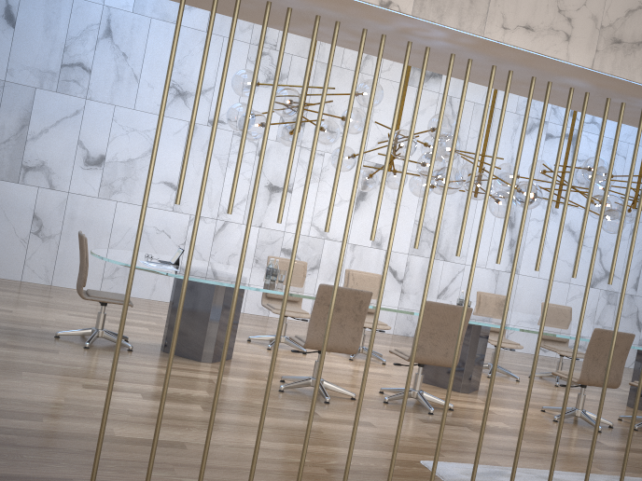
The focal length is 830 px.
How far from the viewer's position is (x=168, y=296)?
1149 cm

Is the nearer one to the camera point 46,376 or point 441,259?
point 46,376

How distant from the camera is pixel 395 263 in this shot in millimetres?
12547

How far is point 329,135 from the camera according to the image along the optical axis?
8703 millimetres

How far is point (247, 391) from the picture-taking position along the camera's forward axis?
22.7 ft

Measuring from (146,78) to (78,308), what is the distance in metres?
3.36

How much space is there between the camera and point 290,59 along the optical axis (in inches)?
463

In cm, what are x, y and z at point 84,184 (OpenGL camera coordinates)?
(-312, 75, -1101)

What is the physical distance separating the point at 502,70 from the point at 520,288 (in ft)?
30.4

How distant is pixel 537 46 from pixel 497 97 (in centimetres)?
921

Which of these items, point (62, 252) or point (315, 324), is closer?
point (315, 324)

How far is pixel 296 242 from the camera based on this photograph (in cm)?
390

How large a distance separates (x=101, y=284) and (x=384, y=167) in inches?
313

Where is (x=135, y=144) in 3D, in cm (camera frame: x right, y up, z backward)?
(-249, 129, -1118)

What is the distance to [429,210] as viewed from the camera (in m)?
12.7

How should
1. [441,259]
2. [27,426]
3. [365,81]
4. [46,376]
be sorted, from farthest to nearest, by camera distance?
[441,259] > [365,81] > [46,376] > [27,426]

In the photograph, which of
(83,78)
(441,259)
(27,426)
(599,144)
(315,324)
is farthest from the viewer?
(441,259)

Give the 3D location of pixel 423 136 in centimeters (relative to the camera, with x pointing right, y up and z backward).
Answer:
(155, 158, -1252)

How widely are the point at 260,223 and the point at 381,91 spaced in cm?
412

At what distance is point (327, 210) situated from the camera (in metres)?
12.1

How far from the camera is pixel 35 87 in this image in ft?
35.2

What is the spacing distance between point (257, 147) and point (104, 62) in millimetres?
2325

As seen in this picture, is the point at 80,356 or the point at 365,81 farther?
the point at 365,81
